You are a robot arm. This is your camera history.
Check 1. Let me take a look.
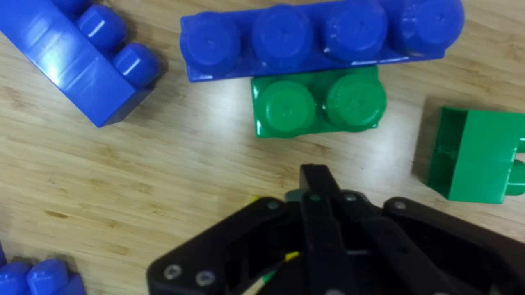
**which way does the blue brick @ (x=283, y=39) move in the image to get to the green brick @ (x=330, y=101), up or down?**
Down.

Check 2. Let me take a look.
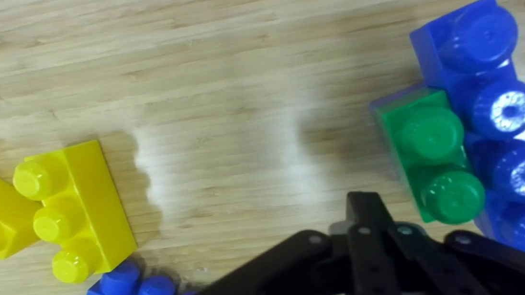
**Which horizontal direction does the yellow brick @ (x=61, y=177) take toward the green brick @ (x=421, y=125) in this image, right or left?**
Right.

